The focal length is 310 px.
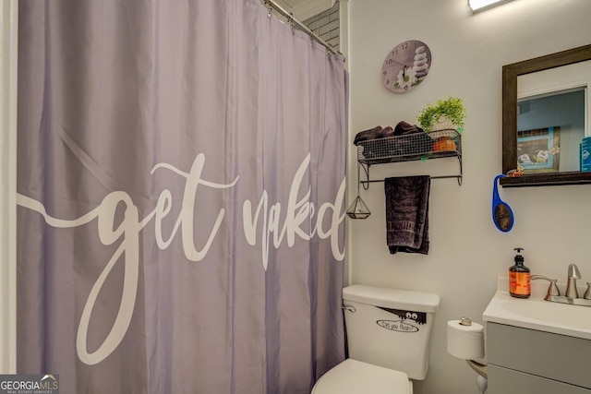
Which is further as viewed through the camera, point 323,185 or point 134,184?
point 323,185

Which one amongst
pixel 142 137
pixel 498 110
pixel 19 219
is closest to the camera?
pixel 19 219

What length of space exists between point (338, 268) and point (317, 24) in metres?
1.68

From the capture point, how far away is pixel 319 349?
171 centimetres

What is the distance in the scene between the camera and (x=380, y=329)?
1.58 metres

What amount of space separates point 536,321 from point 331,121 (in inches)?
51.6

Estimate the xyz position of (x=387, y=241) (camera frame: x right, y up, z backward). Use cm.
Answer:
(50, -24, -168)

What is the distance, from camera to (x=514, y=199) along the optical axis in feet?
4.70

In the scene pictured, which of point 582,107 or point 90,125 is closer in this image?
point 90,125

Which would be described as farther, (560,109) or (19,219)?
(560,109)

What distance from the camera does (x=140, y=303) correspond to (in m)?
0.94

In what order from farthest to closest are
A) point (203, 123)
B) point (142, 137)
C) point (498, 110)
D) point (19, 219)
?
point (498, 110) > point (203, 123) > point (142, 137) > point (19, 219)

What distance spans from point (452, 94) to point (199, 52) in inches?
49.4

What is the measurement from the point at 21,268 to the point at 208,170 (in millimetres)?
597

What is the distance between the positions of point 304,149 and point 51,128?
3.44 feet

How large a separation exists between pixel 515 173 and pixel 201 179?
4.36ft

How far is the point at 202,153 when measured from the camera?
45.3 inches

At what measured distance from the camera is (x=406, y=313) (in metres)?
1.52

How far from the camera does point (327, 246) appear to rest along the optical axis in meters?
1.77

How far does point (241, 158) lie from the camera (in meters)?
1.29

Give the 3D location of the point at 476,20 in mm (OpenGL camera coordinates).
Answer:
(908, 882, -1551)

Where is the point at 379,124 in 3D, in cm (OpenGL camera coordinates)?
(50, 44, -186)

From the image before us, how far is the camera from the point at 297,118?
62.7 inches
